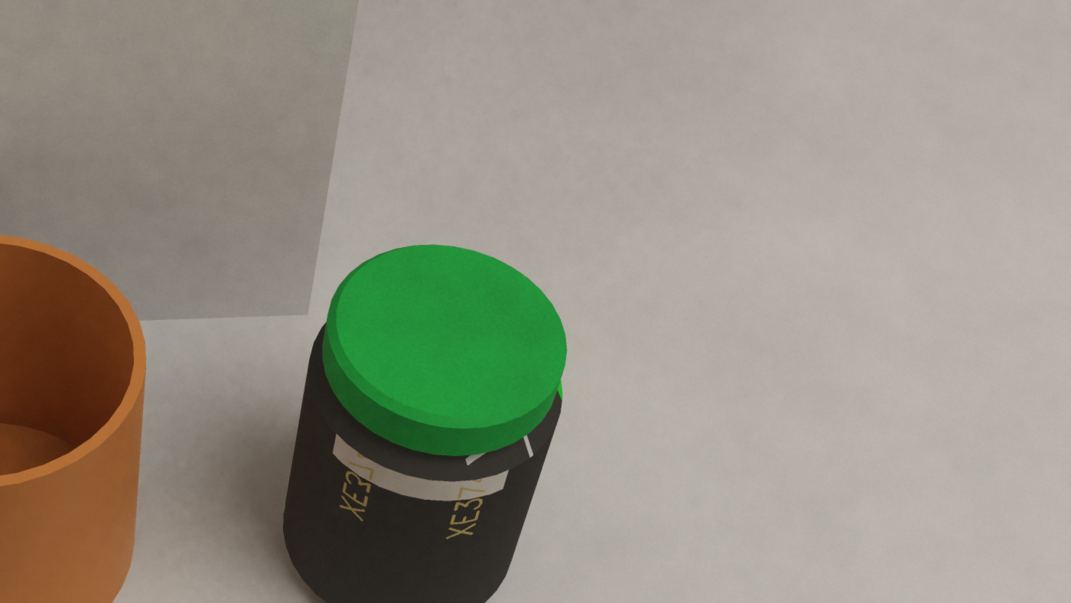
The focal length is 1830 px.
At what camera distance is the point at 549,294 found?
609 mm

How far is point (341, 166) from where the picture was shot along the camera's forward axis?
2.068ft

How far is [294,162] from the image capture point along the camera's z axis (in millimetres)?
530

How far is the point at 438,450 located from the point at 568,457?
0.120 m

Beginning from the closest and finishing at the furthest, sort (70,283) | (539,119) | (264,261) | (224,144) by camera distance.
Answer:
(70,283)
(224,144)
(264,261)
(539,119)

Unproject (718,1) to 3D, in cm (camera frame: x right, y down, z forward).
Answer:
(7.4, -12.1, 73.7)

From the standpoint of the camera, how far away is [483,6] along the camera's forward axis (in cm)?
70.5

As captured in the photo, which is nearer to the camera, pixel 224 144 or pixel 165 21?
pixel 165 21

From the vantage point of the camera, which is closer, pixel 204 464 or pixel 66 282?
pixel 66 282

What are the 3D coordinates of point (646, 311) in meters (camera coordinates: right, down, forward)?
(0.037, 0.003, 0.612)

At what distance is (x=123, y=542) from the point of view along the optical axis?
1.592ft

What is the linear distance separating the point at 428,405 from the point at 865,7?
1.249 feet

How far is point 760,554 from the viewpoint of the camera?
21.78 inches

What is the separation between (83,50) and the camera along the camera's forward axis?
0.482 m

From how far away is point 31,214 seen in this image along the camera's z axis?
1.715 feet

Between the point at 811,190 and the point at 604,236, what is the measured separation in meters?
0.088

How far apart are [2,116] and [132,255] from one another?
67mm

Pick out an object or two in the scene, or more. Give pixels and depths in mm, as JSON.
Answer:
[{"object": "jar", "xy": [423, 428], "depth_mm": 444}]
